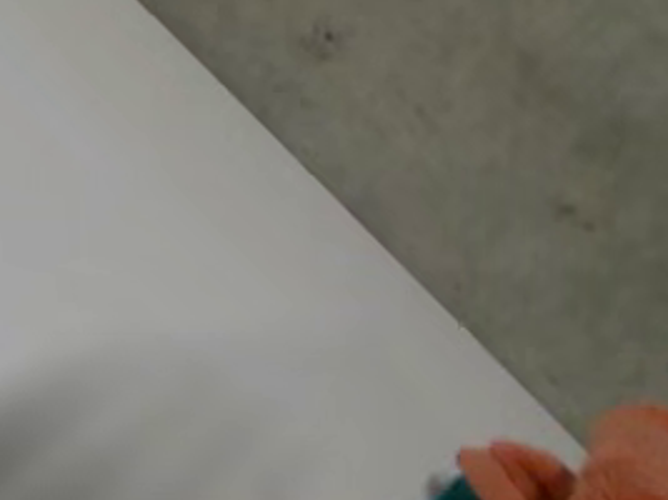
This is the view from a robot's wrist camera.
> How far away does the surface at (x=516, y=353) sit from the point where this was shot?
699 millimetres from the camera.
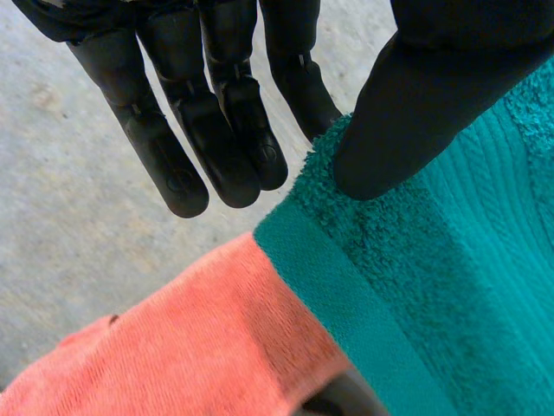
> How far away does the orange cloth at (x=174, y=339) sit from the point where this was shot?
195 millimetres from the camera.
